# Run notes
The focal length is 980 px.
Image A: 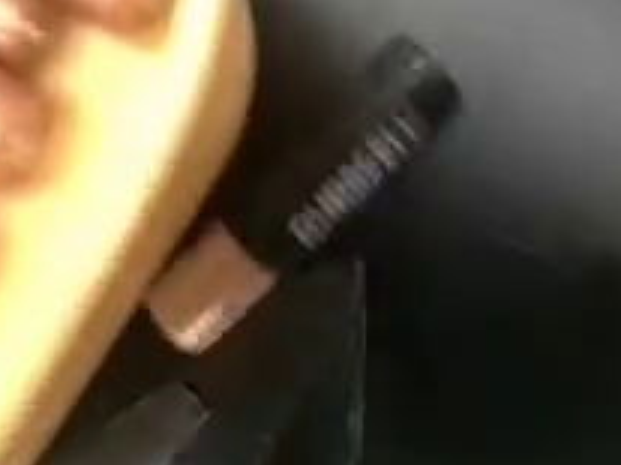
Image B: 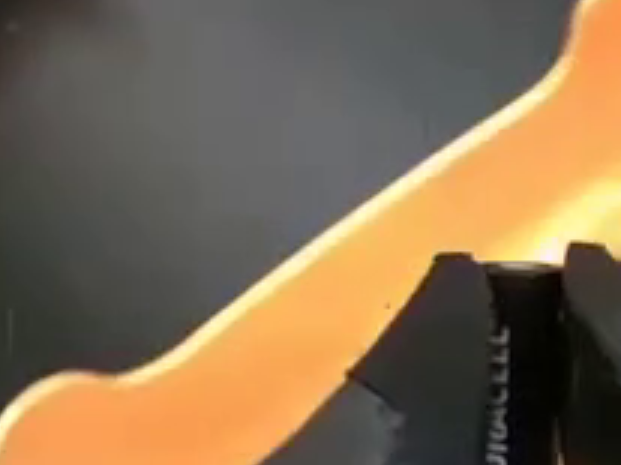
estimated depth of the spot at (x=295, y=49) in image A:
12.1 centimetres
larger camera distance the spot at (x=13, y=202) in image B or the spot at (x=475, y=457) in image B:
the spot at (x=13, y=202) in image B
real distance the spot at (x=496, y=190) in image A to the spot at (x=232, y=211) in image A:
3.3 centimetres
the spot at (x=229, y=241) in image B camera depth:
23.3 centimetres
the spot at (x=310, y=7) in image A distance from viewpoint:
12.1 centimetres
